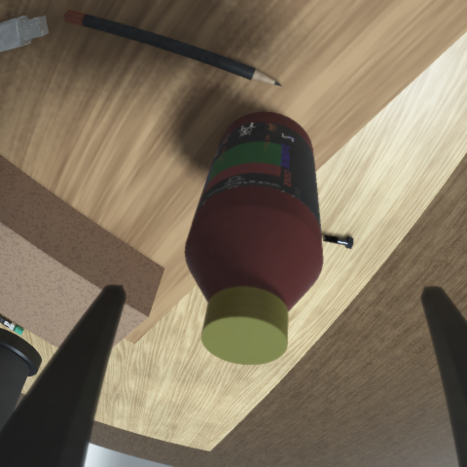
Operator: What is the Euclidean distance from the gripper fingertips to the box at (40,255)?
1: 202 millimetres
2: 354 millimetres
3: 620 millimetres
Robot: 1
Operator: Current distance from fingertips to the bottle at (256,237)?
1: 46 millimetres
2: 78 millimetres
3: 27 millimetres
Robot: 1
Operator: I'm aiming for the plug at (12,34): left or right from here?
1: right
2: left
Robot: 2
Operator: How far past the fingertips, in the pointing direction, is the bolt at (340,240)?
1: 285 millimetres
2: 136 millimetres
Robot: 2
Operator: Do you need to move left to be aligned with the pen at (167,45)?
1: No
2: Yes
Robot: 2
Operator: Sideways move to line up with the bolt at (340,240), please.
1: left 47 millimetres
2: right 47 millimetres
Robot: 2
